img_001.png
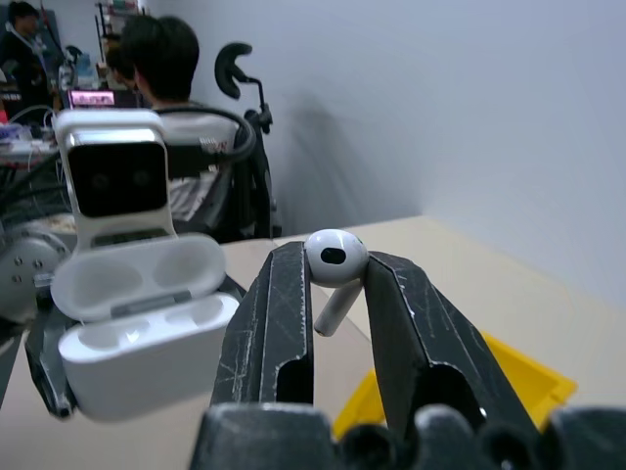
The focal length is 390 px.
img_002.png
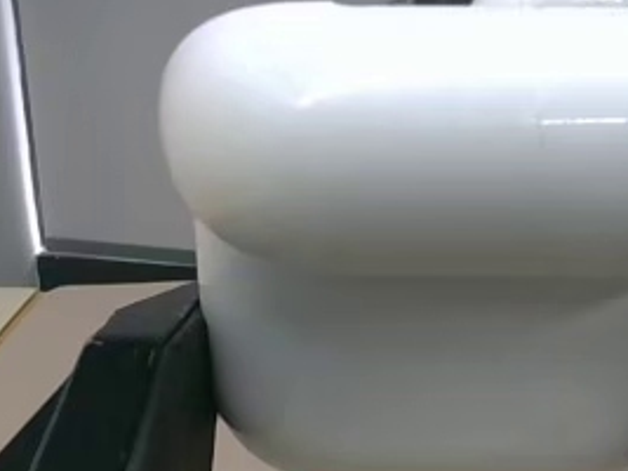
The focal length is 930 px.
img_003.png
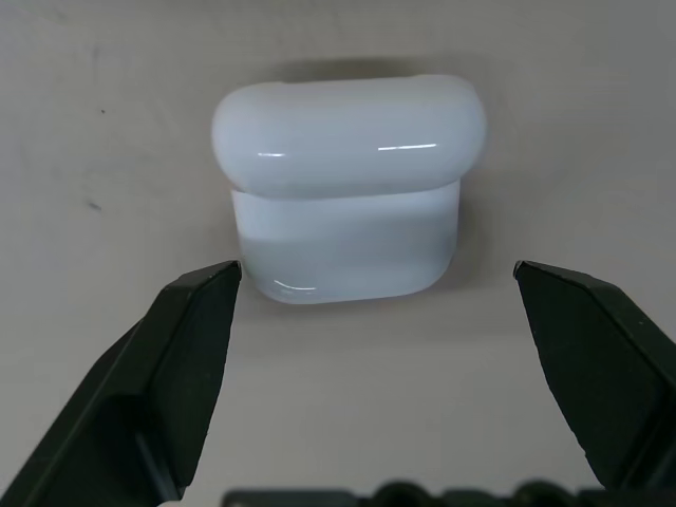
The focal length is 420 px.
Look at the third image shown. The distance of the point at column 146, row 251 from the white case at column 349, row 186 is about 6cm.
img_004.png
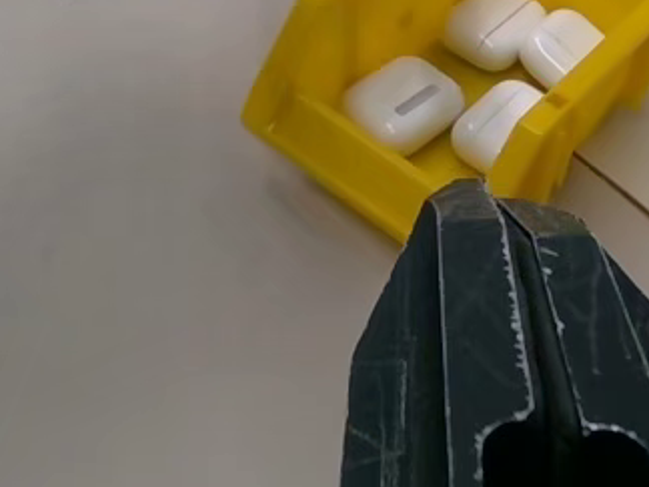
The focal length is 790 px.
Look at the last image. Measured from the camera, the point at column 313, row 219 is 33cm away.
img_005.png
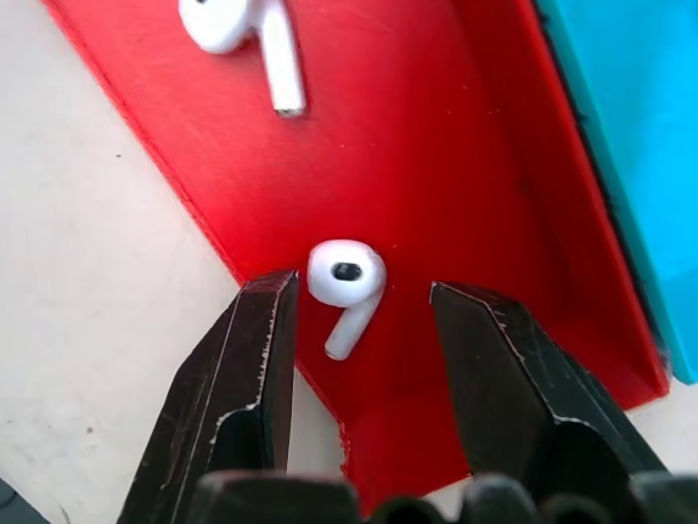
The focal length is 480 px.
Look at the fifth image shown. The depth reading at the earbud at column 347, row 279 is 10cm.
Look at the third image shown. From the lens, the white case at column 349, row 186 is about 8cm away.
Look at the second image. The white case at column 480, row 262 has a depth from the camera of 7cm.
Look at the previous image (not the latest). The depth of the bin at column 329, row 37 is 31cm.
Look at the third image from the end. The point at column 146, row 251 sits 10cm from the camera.
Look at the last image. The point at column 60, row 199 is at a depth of 10cm.
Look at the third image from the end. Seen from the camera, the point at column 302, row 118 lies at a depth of 7cm.
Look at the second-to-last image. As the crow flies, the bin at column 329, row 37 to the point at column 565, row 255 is 25cm.
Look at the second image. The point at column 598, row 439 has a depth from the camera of 9cm.
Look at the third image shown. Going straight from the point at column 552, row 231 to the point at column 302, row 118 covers 7cm.
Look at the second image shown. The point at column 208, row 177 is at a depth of 7cm.
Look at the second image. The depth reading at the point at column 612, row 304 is 8cm.
